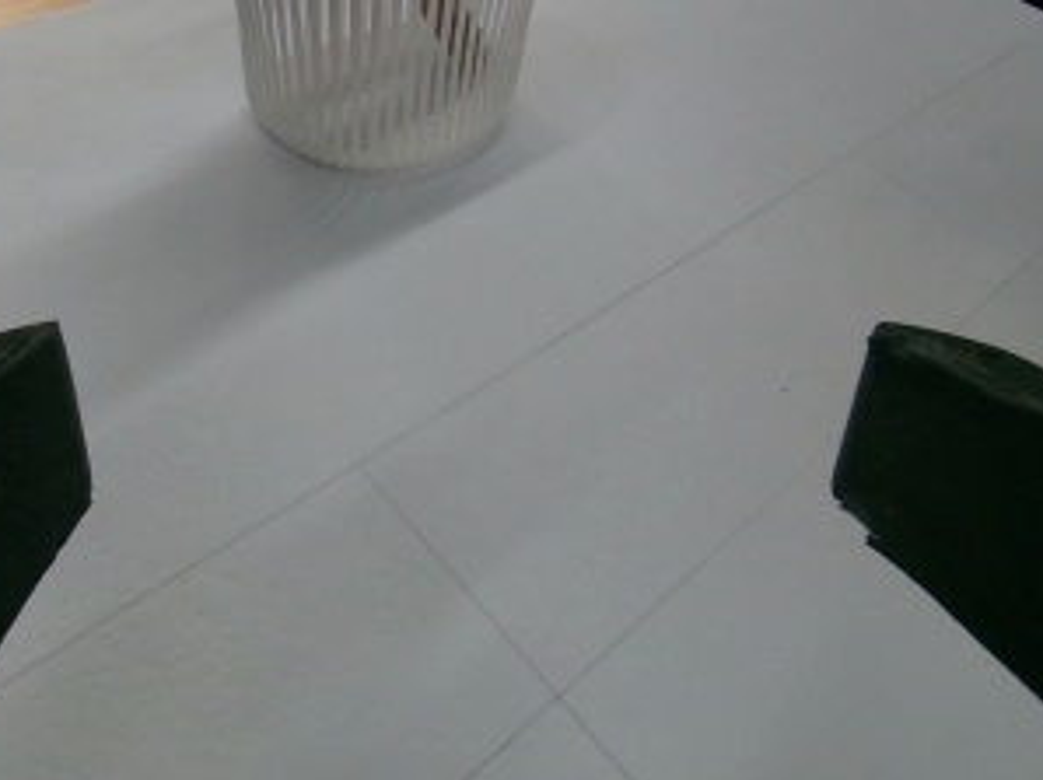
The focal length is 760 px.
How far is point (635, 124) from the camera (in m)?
0.37
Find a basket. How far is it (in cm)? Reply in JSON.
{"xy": [386, 78], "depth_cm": 28.9}
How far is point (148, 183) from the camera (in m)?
0.31
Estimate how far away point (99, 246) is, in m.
0.29
